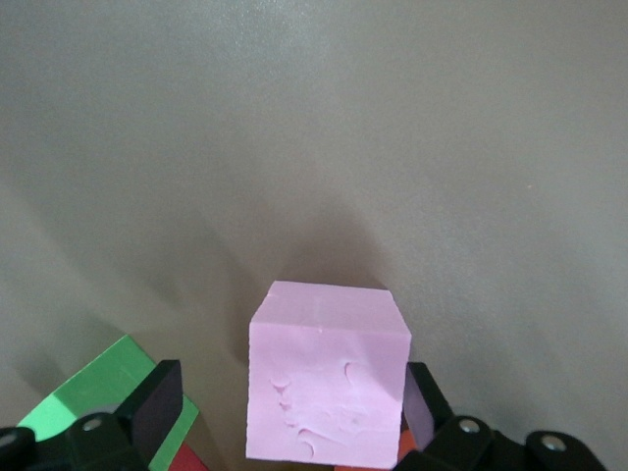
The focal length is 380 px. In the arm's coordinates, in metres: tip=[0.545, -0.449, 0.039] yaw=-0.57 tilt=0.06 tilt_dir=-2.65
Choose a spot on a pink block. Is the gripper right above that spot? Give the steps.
Pink block: pixel (330, 350)
Spot straight below the gripper: (293, 383)
Offset right in the image ≈ 0.016 m
Offset up in the image ≈ 0.021 m
Image right, in the arm's axes = (cos(yaw), sin(yaw)) = (cos(-0.57), sin(-0.57)) = (0.842, -0.540)
Image up, in the arm's axes = (-sin(yaw), cos(yaw)) = (0.540, 0.842)
Move = offset right · image right + offset up · image up = 0.016 · (0.842, -0.540) + 0.021 · (0.540, 0.842) = (0.025, 0.009) m
New position = tip + move = (0.545, -0.449) + (0.025, 0.009) = (0.570, -0.440) m
Distance to move = √(0.025² + 0.009²) = 0.027 m
Lined up (within 0.02 m)? 0.027 ≥ 0.02, so no
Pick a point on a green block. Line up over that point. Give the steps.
Green block: pixel (110, 378)
Spot straight below the gripper: (293, 383)
Offset right in the image ≈ -0.092 m
Offset up in the image ≈ -0.007 m
Image right, in the arm's axes = (cos(yaw), sin(yaw)) = (cos(-0.57), sin(-0.57)) = (0.842, -0.540)
Image up, in the arm's axes = (-sin(yaw), cos(yaw)) = (0.540, 0.842)
Move = offset right · image right + offset up · image up = -0.092 · (0.842, -0.540) + (-0.007) · (0.540, 0.842) = (-0.081, 0.044) m
New position = tip + move = (0.545, -0.449) + (-0.081, 0.044) = (0.464, -0.405) m
Distance to move = √((-0.081)² + 0.044²) = 0.092 m
Lined up before moving (within 0.02 m)? 0.092 ≥ 0.02, so no
